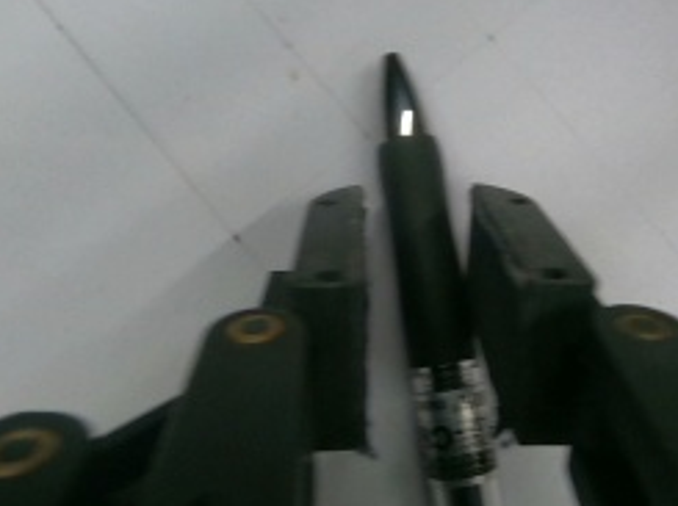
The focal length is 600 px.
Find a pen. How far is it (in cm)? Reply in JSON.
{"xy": [452, 394], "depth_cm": 9.7}
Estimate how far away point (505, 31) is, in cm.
11.2
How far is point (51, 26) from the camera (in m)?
0.11
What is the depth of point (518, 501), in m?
0.10
